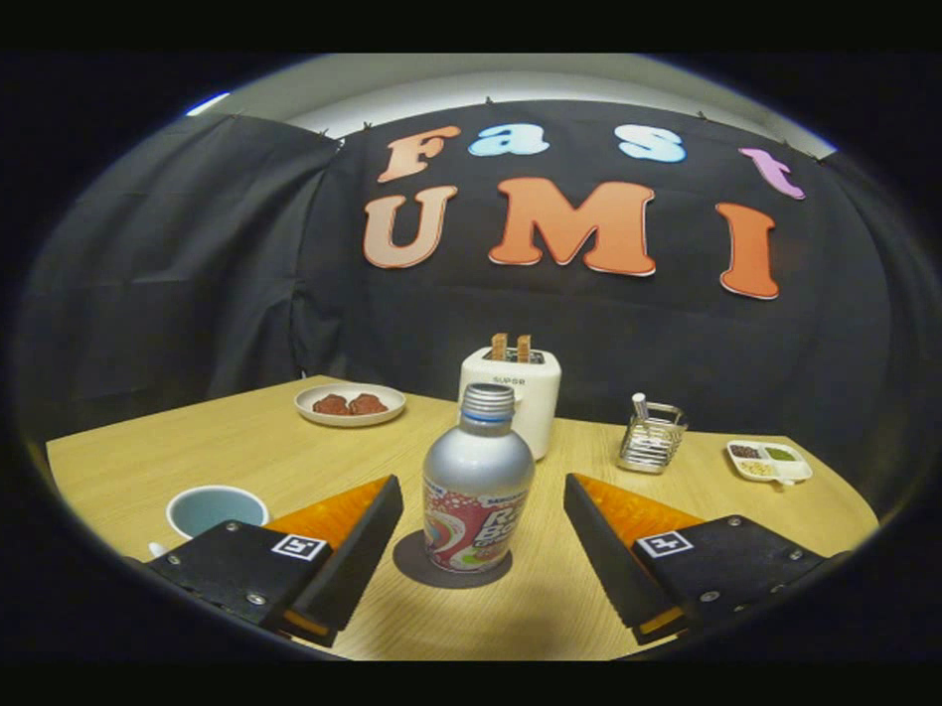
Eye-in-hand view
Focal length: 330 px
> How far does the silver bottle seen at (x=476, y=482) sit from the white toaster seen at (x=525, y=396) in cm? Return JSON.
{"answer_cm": 24.7}
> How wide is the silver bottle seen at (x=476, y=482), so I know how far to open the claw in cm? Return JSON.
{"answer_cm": 6.7}
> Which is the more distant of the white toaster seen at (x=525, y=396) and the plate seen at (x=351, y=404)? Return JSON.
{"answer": "plate"}
